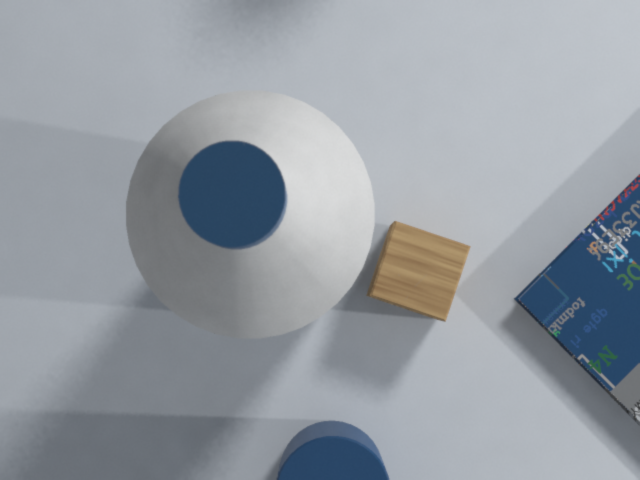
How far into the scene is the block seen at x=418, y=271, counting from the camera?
~560 mm.
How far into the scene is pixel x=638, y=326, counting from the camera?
~587 mm.
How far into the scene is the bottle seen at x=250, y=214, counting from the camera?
~293 mm.
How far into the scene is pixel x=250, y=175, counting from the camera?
~293 mm.
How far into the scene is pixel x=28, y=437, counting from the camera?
~599 mm.
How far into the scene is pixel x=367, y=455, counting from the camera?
~535 mm.
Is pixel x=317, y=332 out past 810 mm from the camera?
No.
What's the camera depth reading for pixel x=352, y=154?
~368 mm.
